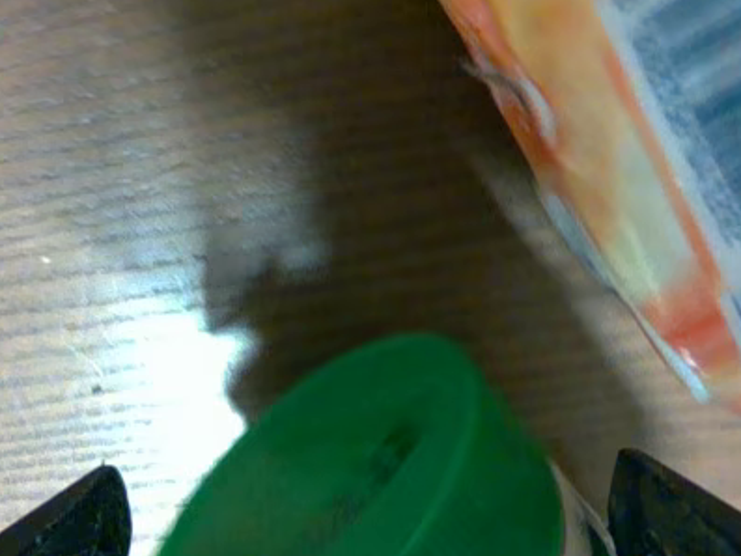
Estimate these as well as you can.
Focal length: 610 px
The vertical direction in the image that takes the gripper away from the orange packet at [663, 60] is down.
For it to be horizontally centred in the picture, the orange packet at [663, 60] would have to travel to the left.
